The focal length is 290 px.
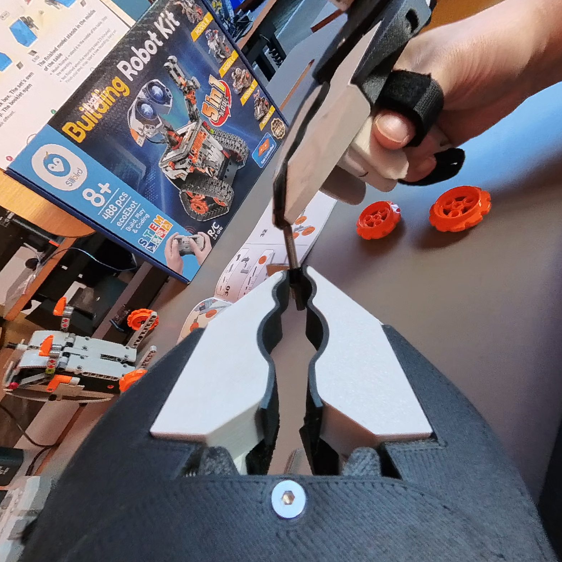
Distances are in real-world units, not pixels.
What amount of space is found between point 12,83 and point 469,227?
1.864 ft

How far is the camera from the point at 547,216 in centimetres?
17.5

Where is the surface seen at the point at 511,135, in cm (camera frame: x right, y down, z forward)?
(18.3, -11.4, 22.5)

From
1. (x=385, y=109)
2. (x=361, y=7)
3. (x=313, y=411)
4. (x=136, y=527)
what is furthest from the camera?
(x=361, y=7)

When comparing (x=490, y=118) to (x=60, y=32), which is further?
(x=60, y=32)

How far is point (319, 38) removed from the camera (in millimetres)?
703

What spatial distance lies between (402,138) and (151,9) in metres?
0.393

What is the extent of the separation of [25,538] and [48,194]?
0.388 m

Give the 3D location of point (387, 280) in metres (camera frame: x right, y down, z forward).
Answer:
(0.085, 0.000, 0.226)

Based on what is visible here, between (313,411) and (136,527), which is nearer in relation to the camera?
(136,527)

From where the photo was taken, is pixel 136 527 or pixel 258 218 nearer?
pixel 136 527

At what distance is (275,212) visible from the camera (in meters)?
0.146

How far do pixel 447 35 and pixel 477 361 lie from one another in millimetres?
182

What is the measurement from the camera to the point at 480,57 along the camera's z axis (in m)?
0.156

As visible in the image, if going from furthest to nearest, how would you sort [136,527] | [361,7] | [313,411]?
[361,7] → [313,411] → [136,527]

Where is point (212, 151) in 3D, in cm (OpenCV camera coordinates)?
(-9.5, -18.4, 43.5)

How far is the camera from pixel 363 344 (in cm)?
8.6

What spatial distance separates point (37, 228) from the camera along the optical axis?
1417 millimetres

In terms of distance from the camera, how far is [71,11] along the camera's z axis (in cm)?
44.6

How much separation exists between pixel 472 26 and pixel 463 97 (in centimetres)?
3.4

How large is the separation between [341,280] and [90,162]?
0.315 meters

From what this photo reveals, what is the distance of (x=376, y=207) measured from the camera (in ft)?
0.864

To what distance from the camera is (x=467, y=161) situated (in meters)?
0.239
